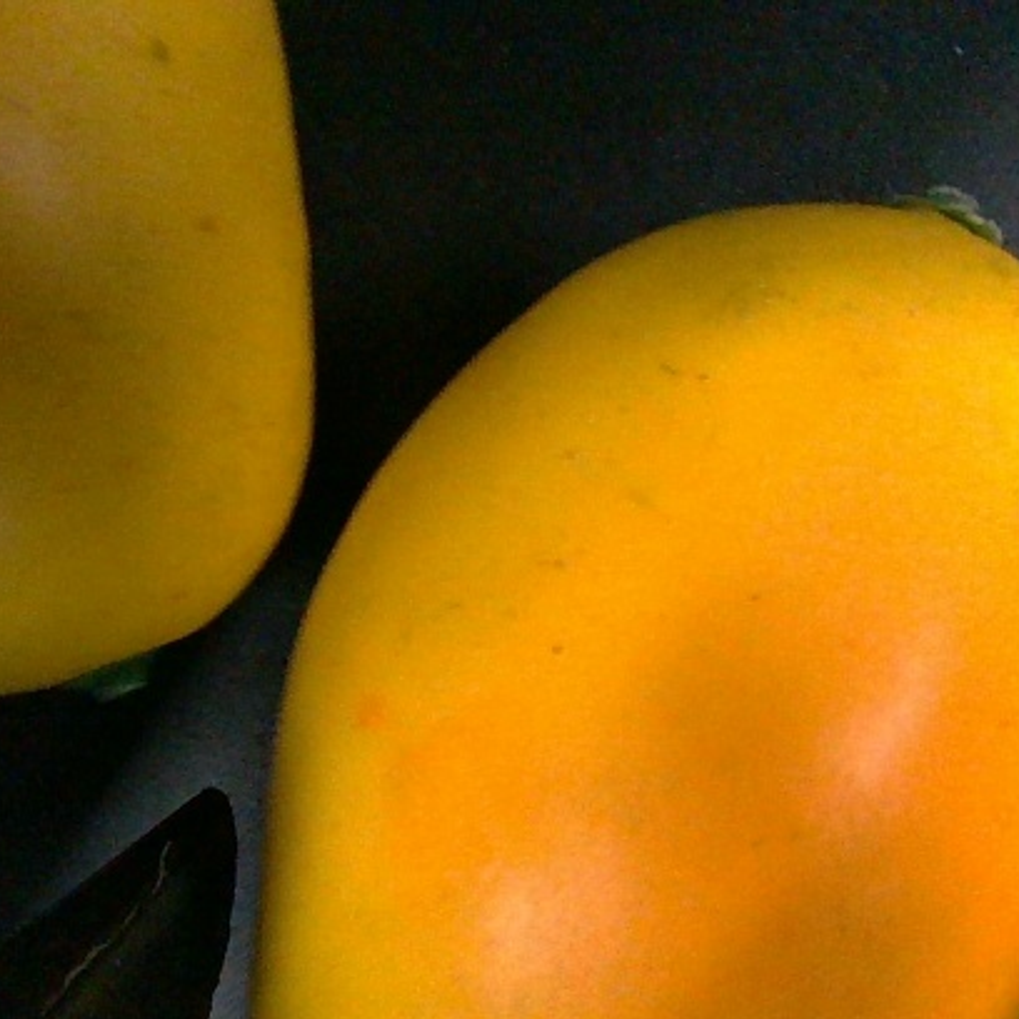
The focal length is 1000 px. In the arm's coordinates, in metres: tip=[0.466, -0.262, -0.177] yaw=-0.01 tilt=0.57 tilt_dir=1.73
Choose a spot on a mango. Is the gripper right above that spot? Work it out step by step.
Mango: pixel (710, 725)
Spot straight below the gripper: (638, 833)
Gap right in the image ~ 0.005 m
Gap up in the image ~ 0.014 m
Image right, in the arm's axes = (cos(yaw), sin(yaw)) = (cos(-0.01), sin(-0.01)) = (1.000, -0.010)
Image up, in the arm's axes = (-sin(yaw), cos(yaw)) = (0.010, 1.000)
Move = gap right * image right + gap up * image up = 0.005 * (1.000, -0.010) + 0.014 * (0.010, 1.000) = (0.005, 0.014) m
Target = tip + move = (0.466, -0.262) + (0.005, 0.014) = (0.471, -0.248) m
Distance to move = sqrt(0.005**2 + 0.014**2) = 0.015 m
Lined up (within 0.02 m)? 0.015 < 0.02, so yes
